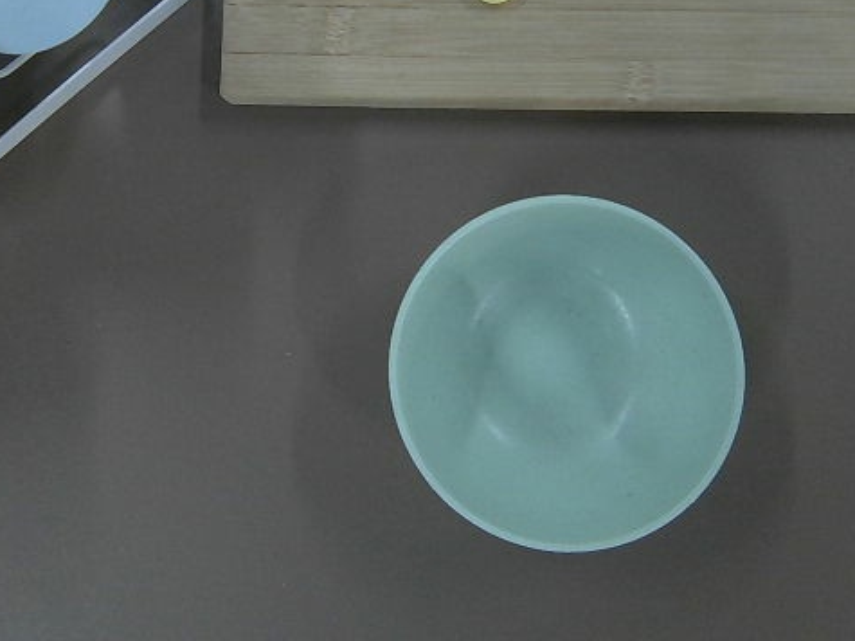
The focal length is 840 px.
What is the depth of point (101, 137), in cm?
40.0
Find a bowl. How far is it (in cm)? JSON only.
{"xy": [566, 370], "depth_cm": 37.7}
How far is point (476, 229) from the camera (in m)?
0.334
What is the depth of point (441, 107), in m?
0.386
